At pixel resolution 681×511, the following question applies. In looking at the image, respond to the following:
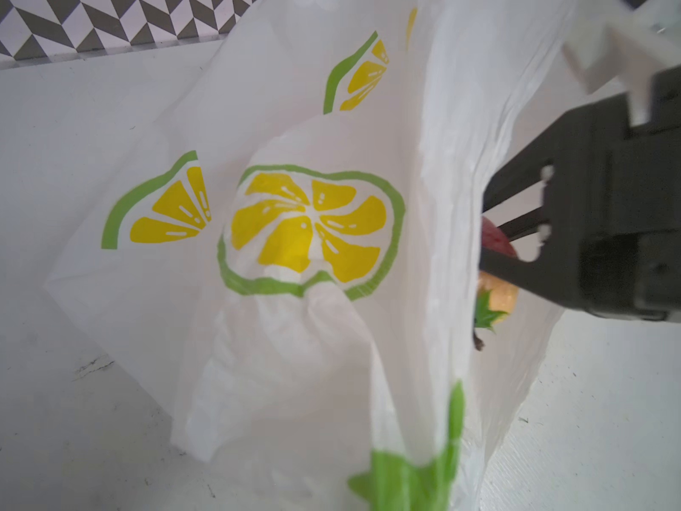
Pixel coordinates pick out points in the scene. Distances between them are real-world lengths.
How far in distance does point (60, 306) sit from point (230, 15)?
1.146 ft

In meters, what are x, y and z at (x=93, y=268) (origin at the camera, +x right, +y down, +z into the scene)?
(-0.180, 0.011, 0.234)

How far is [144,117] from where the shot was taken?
0.31 metres

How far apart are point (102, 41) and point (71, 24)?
23 mm

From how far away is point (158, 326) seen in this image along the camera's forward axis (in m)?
0.22

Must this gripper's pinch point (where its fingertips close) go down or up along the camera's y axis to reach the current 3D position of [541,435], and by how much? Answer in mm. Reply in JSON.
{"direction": "down", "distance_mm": 92}

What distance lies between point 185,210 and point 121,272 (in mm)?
64

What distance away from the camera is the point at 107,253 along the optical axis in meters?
0.24

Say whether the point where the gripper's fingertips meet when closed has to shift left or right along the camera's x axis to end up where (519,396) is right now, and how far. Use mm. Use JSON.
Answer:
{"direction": "right", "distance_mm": 153}

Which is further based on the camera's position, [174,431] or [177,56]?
[177,56]

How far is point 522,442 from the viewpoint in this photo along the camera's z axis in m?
0.22

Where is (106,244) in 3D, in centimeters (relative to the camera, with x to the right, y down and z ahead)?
(-17.8, -0.7, 24.3)

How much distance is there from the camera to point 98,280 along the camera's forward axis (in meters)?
0.23

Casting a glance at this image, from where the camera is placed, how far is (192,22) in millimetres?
369

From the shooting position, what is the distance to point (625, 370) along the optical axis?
26.3 centimetres

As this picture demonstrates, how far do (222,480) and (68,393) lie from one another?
0.363 ft

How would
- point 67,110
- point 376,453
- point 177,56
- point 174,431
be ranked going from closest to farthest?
point 376,453 < point 174,431 < point 67,110 < point 177,56

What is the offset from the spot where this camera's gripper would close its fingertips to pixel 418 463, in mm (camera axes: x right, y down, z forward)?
(16, 8, 0)

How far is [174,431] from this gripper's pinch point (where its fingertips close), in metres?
0.15

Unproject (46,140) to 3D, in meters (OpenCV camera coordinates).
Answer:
(-0.244, -0.089, 0.280)

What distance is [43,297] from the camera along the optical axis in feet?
0.73

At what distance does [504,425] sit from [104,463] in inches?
11.34

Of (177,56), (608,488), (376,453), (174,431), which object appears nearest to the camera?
(376,453)

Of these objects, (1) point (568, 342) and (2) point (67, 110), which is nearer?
(1) point (568, 342)

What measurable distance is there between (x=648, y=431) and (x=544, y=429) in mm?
124

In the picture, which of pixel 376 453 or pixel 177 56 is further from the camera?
pixel 177 56

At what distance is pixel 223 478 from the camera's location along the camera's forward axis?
0.19 metres
